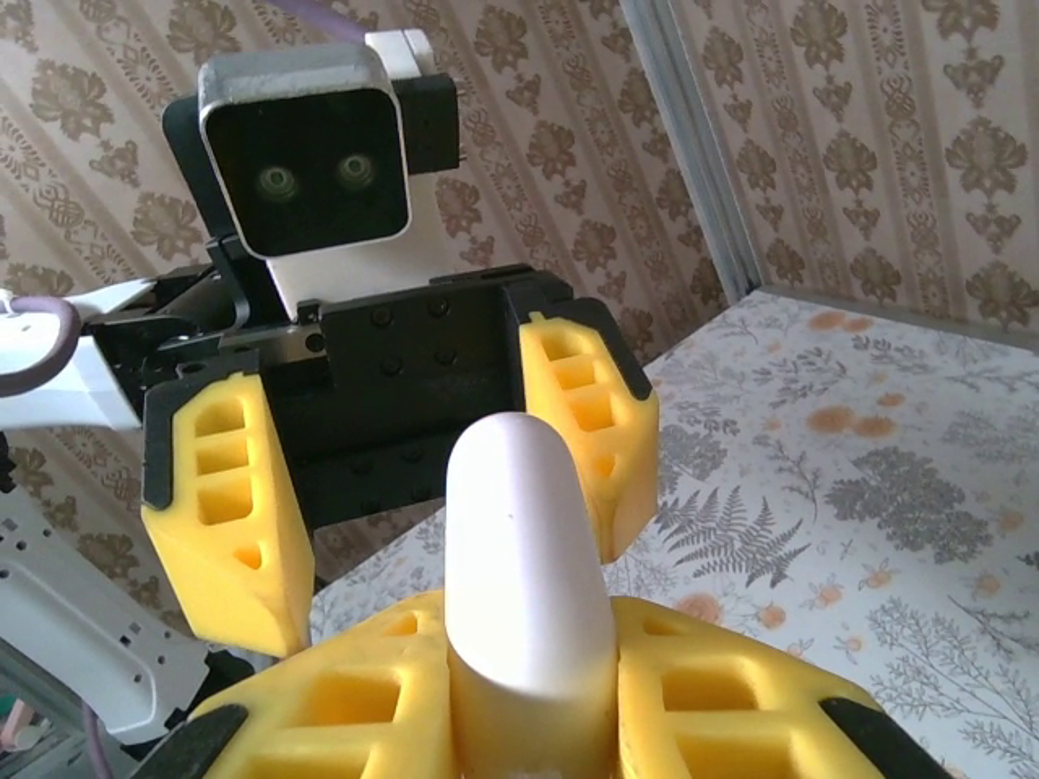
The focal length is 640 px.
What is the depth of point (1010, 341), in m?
0.585
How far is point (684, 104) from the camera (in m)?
0.809
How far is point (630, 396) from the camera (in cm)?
14.9
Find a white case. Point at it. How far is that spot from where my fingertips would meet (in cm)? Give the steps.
Where the fingertips would meet: at (532, 630), depth ~ 9.3 cm
White case: at (517, 554), depth ~ 7.8 cm
Ahead = object depth - fingertip depth = 7.8 - 9.3 = -1.5 cm
Right of the fingertips ~ -0.2 cm
Down from the fingertips ~ -1.5 cm
Distance = sqrt(ahead**2 + right**2 + down**2) = sqrt((-1.5)**2 + (-0.2)**2 + (-1.5)**2) = 2.1 cm
